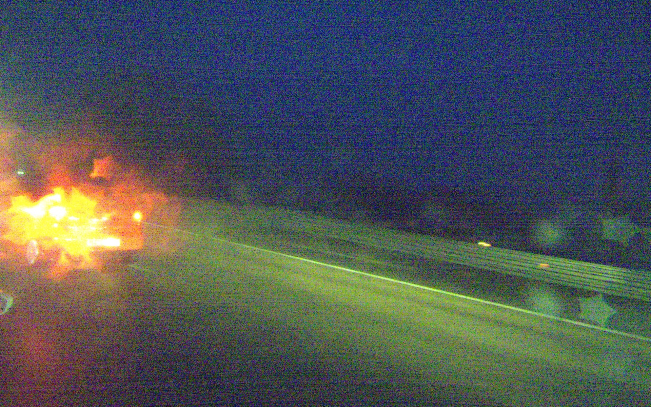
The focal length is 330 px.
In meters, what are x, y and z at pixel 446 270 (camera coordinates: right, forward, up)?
(4.14, 11.62, -1.94)

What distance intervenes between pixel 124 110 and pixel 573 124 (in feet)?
123

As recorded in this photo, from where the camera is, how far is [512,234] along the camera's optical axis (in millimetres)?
11296

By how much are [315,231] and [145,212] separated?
9002 millimetres

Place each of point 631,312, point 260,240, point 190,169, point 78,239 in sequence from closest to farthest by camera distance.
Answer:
point 78,239, point 631,312, point 260,240, point 190,169

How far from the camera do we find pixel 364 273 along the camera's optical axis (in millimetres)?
9482

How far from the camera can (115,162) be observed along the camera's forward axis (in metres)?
32.3

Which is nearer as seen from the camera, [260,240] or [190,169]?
[260,240]

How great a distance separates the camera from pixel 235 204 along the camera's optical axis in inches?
733

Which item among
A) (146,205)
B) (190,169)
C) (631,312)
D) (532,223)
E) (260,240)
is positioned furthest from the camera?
(190,169)

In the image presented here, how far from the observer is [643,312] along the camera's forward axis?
8.89 metres

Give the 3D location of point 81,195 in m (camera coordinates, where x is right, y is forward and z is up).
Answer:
(-3.75, 5.11, 0.25)

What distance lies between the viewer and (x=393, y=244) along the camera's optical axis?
40.5ft

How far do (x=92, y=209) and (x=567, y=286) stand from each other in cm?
1145

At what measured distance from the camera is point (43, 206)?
5576 mm

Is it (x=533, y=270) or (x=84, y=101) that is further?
(x=84, y=101)

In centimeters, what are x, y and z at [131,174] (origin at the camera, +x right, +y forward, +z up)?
(-1907, 3271, 362)

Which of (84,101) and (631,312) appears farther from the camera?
(84,101)

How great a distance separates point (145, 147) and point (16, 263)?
31.9 m

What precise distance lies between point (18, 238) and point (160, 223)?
101 inches

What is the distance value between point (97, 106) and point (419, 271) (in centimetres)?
3321

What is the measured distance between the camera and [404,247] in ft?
39.8

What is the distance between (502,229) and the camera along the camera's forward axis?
11424mm
